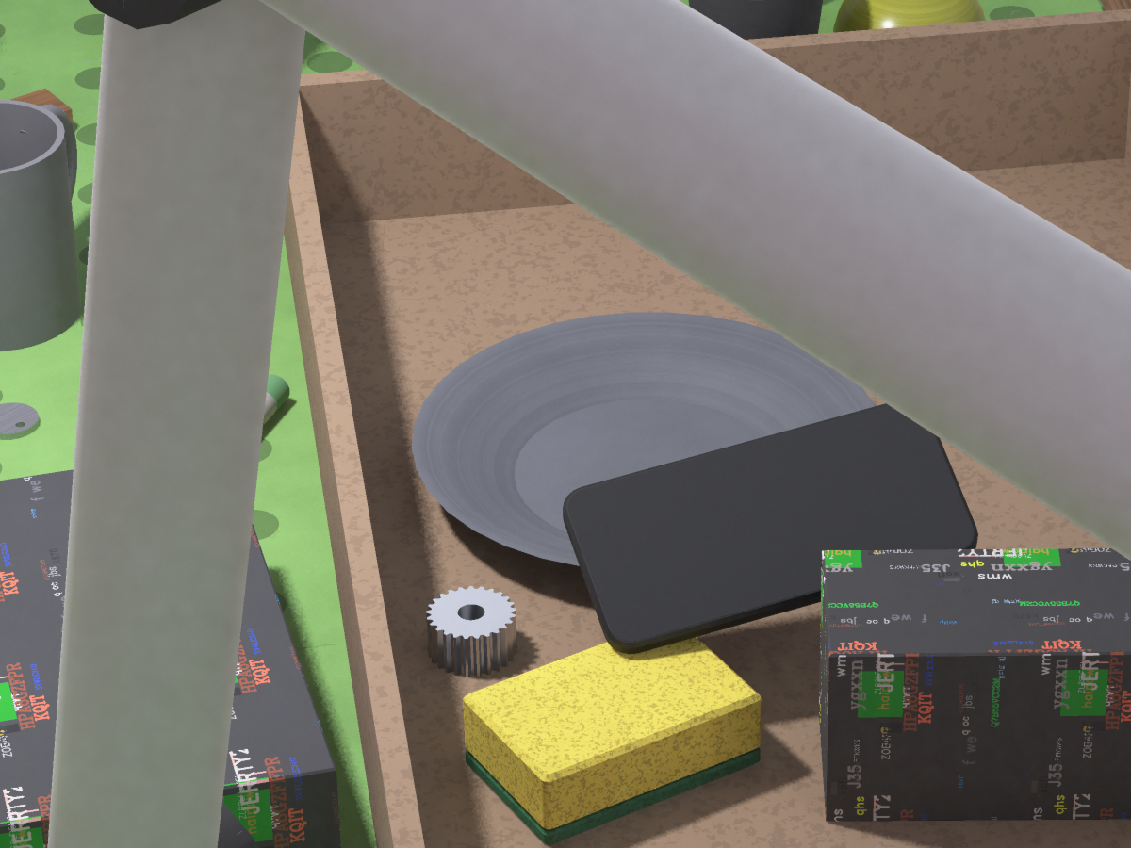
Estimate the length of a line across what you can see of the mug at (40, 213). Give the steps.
Physical size ~ 10.3 cm
Edges: (40, 106), (40, 343)
Size in the image = 343 - 106 = 237 px
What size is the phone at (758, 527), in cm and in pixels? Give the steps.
Physical size ~ 14.8 cm
Edges: (583, 577), (954, 473)
Size in the image = sqrt((954 - 583)**2 + (577 - 473)**2) = 385 px
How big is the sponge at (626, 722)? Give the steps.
Physical size ~ 10.2 cm
Edges: (483, 779), (740, 678)
Size in the image = sqrt((740 - 483)**2 + (779 - 678)**2) = 276 px
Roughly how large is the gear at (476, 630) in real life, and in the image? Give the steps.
Physical size ~ 3.4 cm
Edges: (427, 633), (515, 629)
Size in the image = sqrt((515 - 427)**2 + (633 - 629)**2) = 88 px
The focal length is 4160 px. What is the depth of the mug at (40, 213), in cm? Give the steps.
Distance from the camera = focal length * physical size / size in the image = 4160 * 10.3 / 237 = 180.8 cm
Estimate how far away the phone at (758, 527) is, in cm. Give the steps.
Distance from the camera = focal length * physical size / size in the image = 4160 * 14.8 / 385 = 159.9 cm
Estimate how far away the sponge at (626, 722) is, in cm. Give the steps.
Distance from the camera = focal length * physical size / size in the image = 4160 * 10.2 / 276 = 153.7 cm
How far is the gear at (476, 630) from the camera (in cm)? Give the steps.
Distance from the camera = focal length * physical size / size in the image = 4160 * 3.4 / 88 = 160.7 cm
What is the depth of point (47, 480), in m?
1.616
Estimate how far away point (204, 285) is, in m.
1.082
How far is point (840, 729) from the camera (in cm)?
149.5
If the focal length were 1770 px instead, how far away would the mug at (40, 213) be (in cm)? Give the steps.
Distance from the camera = focal length * physical size / size in the image = 1770 * 10.3 / 237 = 76.9 cm
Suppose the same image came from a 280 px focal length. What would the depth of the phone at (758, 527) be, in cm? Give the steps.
Distance from the camera = focal length * physical size / size in the image = 280 * 14.8 / 385 = 10.8 cm
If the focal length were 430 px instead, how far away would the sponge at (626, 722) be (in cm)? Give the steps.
Distance from the camera = focal length * physical size / size in the image = 430 * 10.2 / 276 = 15.9 cm
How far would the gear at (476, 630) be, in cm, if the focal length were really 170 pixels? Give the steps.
Distance from the camera = focal length * physical size / size in the image = 170 * 3.4 / 88 = 6.6 cm
